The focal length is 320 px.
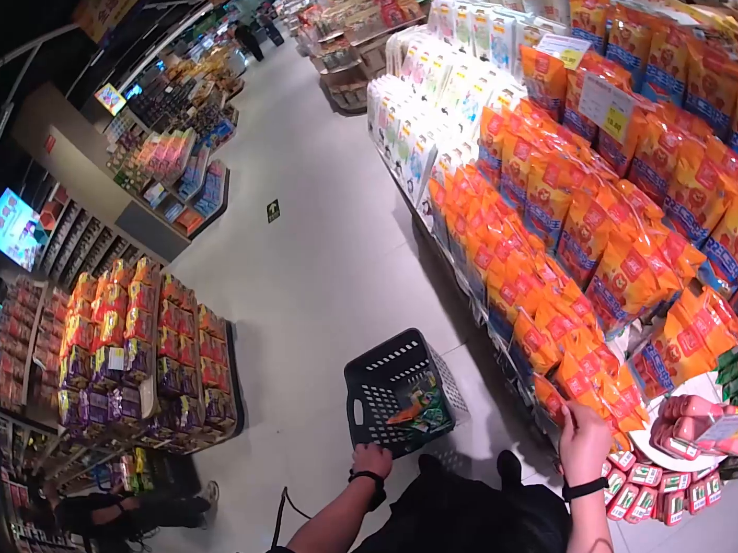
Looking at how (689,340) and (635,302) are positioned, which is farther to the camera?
(635,302)

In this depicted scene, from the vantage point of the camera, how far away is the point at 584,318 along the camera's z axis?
562mm

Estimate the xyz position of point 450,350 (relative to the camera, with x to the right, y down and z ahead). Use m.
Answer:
(0.442, 0.407, 1.688)

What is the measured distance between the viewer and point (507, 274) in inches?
26.93

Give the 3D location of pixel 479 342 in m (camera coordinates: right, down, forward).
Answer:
(0.582, 0.353, 1.610)

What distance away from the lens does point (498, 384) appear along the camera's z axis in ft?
4.641

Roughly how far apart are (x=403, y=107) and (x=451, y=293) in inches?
44.84

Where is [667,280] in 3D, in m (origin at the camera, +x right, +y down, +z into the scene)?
(0.516, 0.000, 0.380)

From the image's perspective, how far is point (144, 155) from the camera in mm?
2688

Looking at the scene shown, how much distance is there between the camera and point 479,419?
4.680 feet

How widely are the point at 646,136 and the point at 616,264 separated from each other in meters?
0.260

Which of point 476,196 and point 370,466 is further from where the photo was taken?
point 476,196

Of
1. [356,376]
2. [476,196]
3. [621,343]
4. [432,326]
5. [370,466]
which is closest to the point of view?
[621,343]

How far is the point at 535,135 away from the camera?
0.637 m

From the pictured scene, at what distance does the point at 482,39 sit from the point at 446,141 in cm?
41.4

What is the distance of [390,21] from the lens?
2.425m

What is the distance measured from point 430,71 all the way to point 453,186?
591 mm

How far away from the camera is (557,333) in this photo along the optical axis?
580mm

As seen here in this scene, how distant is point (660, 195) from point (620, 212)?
10.2 centimetres

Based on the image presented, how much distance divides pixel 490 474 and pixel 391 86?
1.885m

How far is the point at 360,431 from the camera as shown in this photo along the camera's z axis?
1.140 meters

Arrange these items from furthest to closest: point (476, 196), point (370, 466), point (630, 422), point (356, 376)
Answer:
point (356, 376) > point (476, 196) > point (370, 466) > point (630, 422)

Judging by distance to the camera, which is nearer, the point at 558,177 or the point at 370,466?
the point at 558,177
